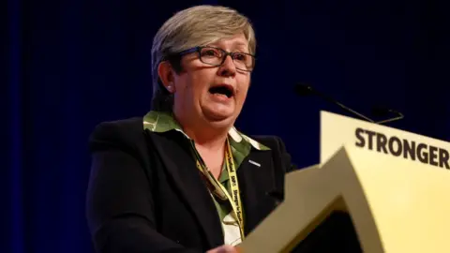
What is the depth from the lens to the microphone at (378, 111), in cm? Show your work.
Edge pixels: (294, 88), (401, 119)
True size parallel to the image plane ≈ 20.8 cm
Size in pixels = √((401 - 294)² + (119 - 88)²) = 111 px
Focal length ≈ 3190 px
Depth = focal length × true size / size in pixels = 3190 × 20.8 / 111 = 597.8 cm
